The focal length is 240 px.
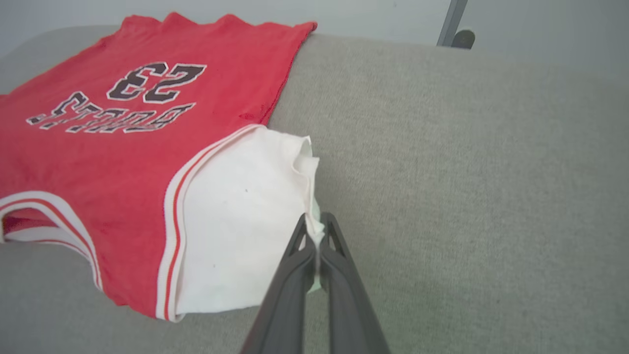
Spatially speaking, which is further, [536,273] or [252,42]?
[252,42]

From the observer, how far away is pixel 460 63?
0.954 ft

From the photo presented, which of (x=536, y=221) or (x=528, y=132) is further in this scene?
(x=528, y=132)

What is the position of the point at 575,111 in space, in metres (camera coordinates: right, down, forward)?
(0.287, -0.071, 0.250)

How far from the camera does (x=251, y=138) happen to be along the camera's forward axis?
175 mm

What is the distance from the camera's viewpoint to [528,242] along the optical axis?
0.592ft

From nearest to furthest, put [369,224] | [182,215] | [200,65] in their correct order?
1. [182,215]
2. [369,224]
3. [200,65]

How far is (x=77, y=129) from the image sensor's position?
0.753 ft

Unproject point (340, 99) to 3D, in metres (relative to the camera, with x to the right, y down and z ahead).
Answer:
(0.029, -0.082, 0.259)

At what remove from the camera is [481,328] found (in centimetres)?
15.9

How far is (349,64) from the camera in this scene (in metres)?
0.294

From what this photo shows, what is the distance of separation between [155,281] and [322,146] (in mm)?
162

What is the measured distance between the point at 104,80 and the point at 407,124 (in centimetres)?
36.5

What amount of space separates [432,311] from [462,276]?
0.034 meters

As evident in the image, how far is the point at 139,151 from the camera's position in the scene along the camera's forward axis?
203mm

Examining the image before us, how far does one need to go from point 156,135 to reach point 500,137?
1.063 ft

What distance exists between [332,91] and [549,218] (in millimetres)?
227

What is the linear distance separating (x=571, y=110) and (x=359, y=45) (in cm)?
25.3

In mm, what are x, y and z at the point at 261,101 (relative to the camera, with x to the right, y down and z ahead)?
(-55, -78, 254)

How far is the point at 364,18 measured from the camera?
0.510m

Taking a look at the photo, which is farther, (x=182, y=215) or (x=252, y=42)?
(x=252, y=42)

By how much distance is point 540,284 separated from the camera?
166 millimetres

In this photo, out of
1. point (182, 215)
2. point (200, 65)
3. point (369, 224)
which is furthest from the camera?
point (200, 65)
